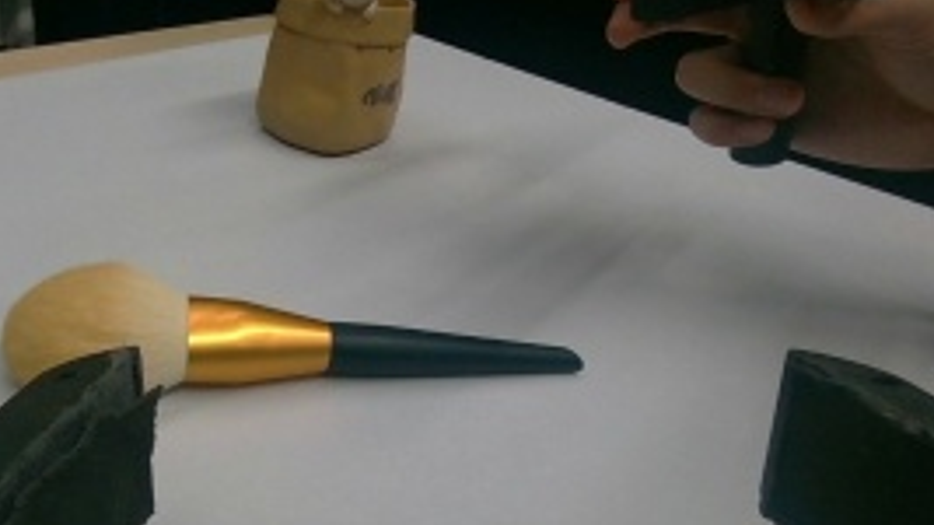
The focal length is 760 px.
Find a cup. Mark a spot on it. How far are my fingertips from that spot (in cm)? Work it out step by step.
Where the fingertips would meet: at (456, 390), depth ≈ 11.4 cm
Cup: at (330, 64), depth ≈ 38.7 cm
Forward = object depth − fingertip depth = 38.7 − 11.4 = 27.3 cm
Right of the fingertips ≈ -4.1 cm
Down from the fingertips ≈ -14.8 cm
Total distance = √(forward² + right² + down²) = √(27.3² + (-4.1)² + (-14.8)²) = 31.3 cm
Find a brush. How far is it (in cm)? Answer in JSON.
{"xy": [264, 341], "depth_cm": 24.3}
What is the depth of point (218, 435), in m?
0.230
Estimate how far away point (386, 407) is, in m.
0.254
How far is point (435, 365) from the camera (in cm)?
26.5
